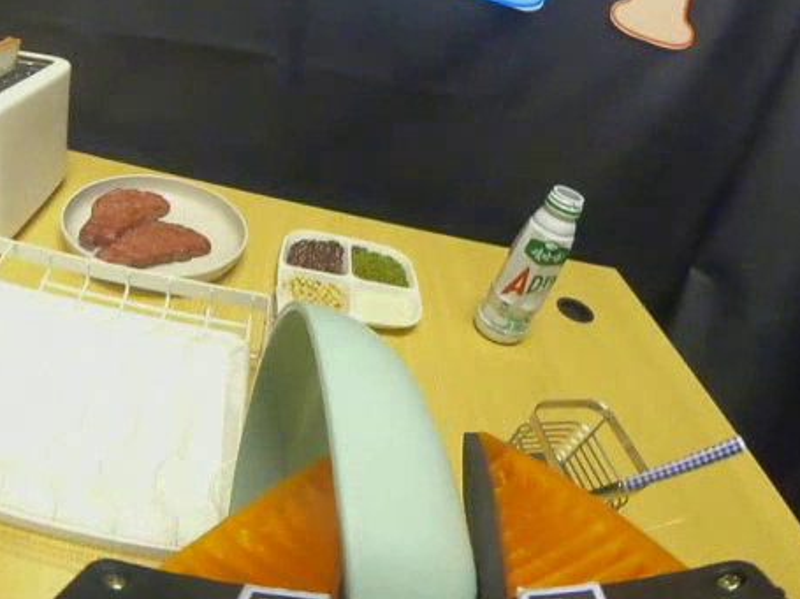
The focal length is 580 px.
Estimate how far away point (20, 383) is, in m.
0.329
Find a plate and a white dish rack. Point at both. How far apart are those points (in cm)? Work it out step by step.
Plate: pixel (384, 304), depth ≈ 57.6 cm
White dish rack: pixel (32, 383), depth ≈ 33.4 cm
Offset across the image ≈ 25.0 cm
Depth offset = 57.6 − 33.4 = 24.2 cm
Total distance = √(offset across the image² + depth offset²) = √(25.0² + 24.2²) = 34.8 cm
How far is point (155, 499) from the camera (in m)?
0.293
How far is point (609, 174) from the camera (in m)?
0.983
